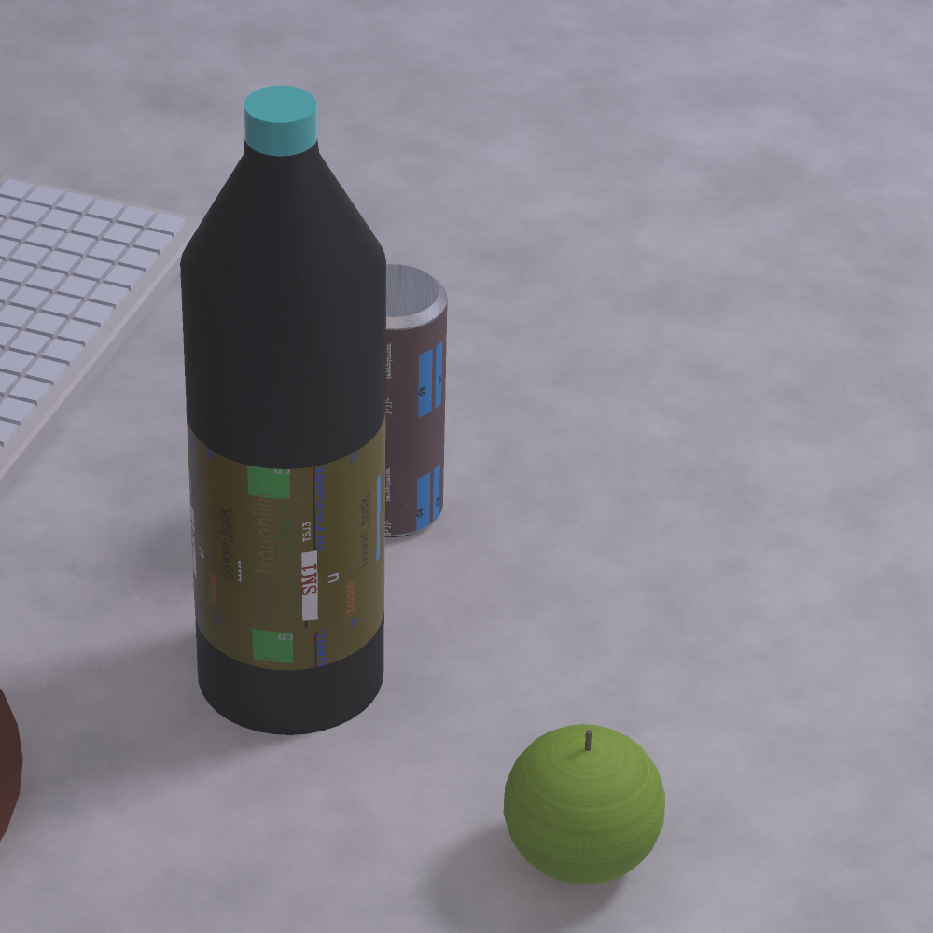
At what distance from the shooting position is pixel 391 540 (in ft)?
5.041

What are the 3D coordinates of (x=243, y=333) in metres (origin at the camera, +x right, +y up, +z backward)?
(-0.093, 0.056, -1.287)

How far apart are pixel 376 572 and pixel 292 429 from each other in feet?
0.360

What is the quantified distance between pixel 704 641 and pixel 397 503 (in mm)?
167

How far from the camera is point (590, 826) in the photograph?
4.291 feet

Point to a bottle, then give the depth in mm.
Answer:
[285, 433], 1315 mm

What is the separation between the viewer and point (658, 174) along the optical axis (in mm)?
1814

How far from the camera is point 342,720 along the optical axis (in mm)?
1428

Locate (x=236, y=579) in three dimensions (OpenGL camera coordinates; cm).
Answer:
(-10.3, -5.1, -137.2)

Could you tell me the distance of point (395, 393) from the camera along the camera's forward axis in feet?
4.852

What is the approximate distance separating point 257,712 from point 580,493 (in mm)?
240

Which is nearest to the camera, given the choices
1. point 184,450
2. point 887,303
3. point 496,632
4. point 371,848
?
point 371,848

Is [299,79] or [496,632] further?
[299,79]

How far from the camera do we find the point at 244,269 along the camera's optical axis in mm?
1279

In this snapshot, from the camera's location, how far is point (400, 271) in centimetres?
148.7

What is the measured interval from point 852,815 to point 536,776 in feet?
0.527

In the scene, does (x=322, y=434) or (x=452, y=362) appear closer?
(x=322, y=434)

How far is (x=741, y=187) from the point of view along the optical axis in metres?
1.804
